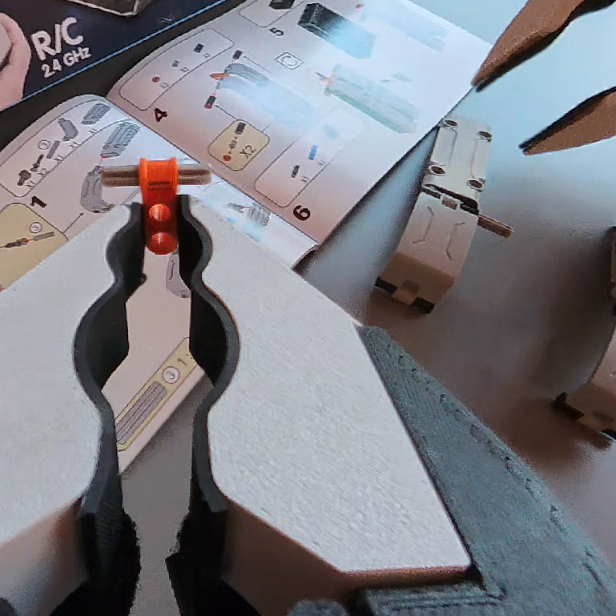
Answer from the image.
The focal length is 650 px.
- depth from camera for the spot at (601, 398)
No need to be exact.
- The spot at (601, 398) sits 25 cm from the camera.
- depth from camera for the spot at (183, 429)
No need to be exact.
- The spot at (183, 429) sits 22 cm from the camera.
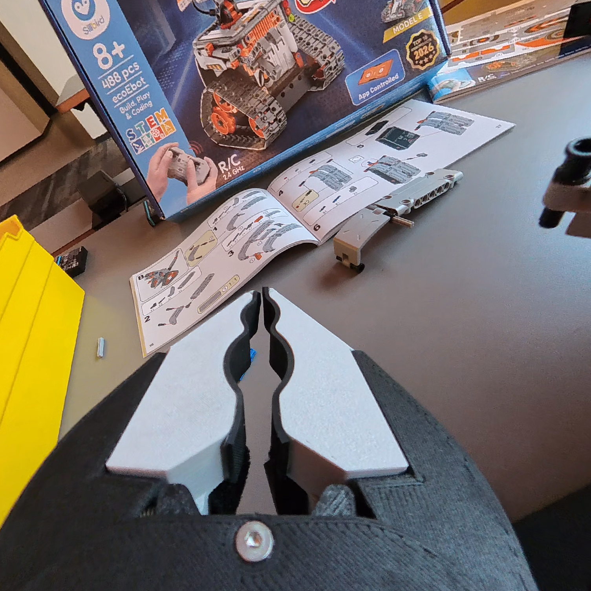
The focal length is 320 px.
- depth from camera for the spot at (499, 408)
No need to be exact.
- The spot at (499, 408) sits 16 cm from the camera.
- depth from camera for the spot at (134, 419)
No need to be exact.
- The spot at (134, 419) sits 7 cm from the camera.
